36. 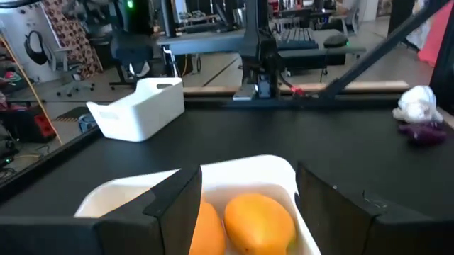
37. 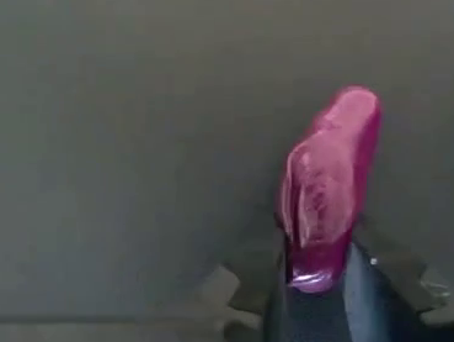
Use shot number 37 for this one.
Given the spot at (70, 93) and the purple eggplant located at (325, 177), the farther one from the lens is the spot at (70, 93).
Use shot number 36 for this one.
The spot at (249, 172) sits 24.2 cm from the camera.
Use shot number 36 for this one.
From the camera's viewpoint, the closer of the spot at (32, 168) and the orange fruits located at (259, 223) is the orange fruits located at (259, 223).
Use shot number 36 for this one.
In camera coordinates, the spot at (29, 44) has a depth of 349.8 cm.
